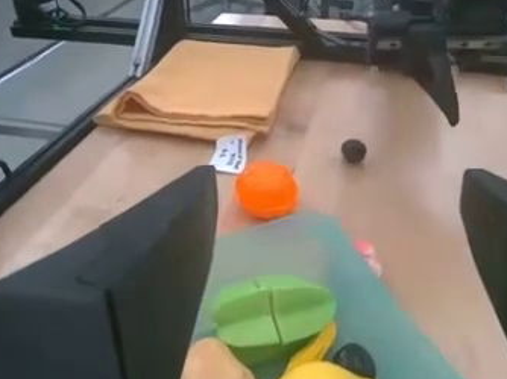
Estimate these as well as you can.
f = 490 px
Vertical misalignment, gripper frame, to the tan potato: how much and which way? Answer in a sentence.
That's 15.7 cm down, gripper frame.
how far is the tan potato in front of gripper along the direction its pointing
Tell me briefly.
9.3 cm along the approach axis.
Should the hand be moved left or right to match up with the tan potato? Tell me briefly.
Left, that's it.
